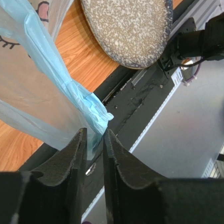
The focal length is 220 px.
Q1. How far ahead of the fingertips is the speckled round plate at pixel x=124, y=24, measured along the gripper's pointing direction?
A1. 31.1 centimetres

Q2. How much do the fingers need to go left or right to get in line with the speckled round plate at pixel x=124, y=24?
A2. right 5.5 centimetres

